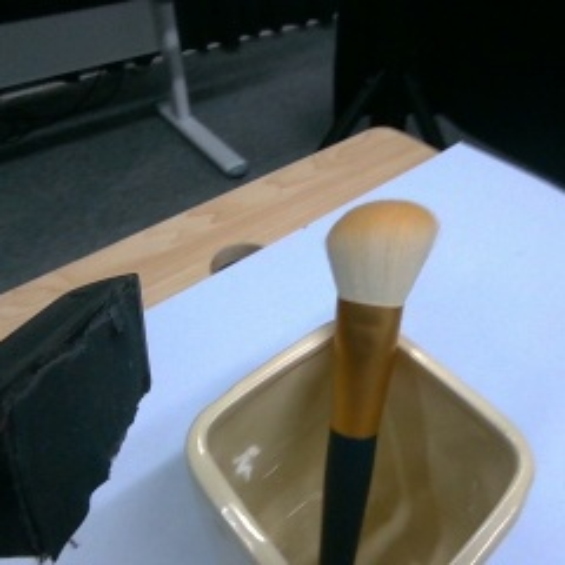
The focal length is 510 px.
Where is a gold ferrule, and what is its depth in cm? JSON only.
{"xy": [366, 337], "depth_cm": 16.3}
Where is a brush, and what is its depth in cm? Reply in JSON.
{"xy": [380, 241], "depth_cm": 15.3}
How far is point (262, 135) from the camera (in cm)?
175.1
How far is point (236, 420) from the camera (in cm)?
16.2
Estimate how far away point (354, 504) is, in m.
0.173
